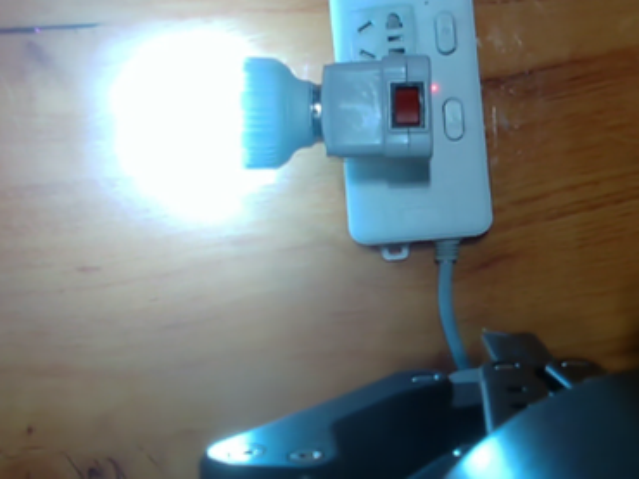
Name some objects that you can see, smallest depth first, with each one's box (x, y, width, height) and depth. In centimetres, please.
- white plug-in lamp socket: [242, 55, 190, 113]; 31.7 cm
- gray cable: [435, 240, 36, 130]; 38.6 cm
- glowing light bulb: [109, 26, 167, 195]; 41.2 cm

